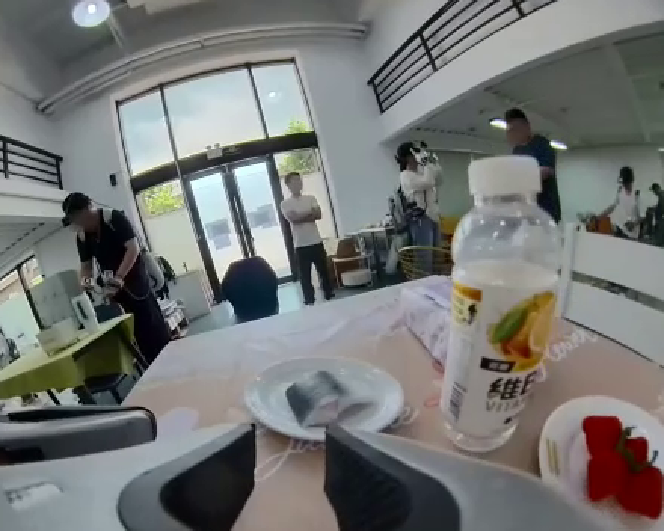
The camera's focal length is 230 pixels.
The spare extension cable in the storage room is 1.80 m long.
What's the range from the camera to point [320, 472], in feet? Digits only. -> 0.4
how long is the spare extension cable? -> 1.80 m
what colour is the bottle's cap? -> White
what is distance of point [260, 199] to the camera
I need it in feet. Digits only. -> 12.9
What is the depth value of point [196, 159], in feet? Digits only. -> 11.4
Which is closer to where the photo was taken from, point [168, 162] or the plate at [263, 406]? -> plate at [263, 406]
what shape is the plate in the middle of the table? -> It's round.
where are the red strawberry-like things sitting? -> They're on a white plate at the right side of the table.
